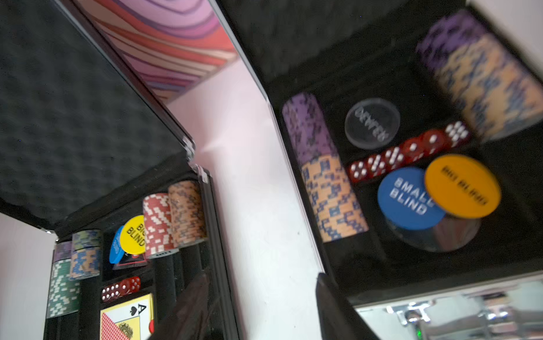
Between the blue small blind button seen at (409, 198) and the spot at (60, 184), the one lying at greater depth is the spot at (60, 184).
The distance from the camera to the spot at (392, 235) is 0.184 m.
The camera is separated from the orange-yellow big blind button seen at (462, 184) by 0.167 m.
